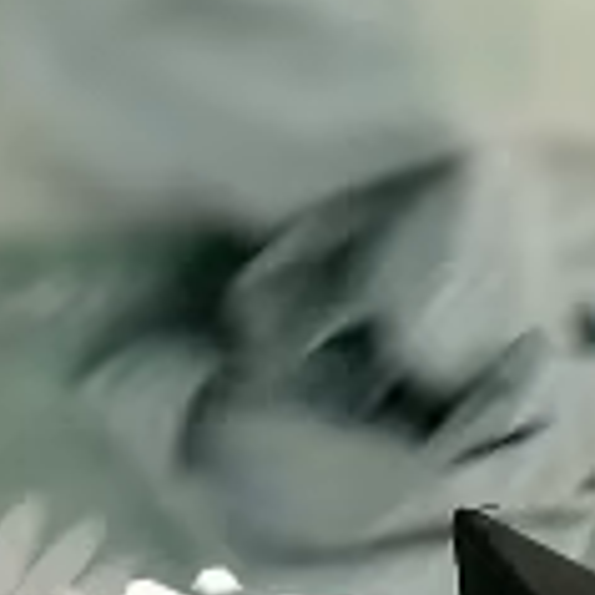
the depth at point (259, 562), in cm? Point (259, 562) sits about 36.7 cm away.
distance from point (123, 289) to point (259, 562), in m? Somewhere around 0.105 m.
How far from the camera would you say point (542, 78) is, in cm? 39.6 cm from the camera.
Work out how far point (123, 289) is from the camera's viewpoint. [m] Around 0.313 m.
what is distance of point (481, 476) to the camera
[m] 0.425 m or so.
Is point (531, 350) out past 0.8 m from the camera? No.
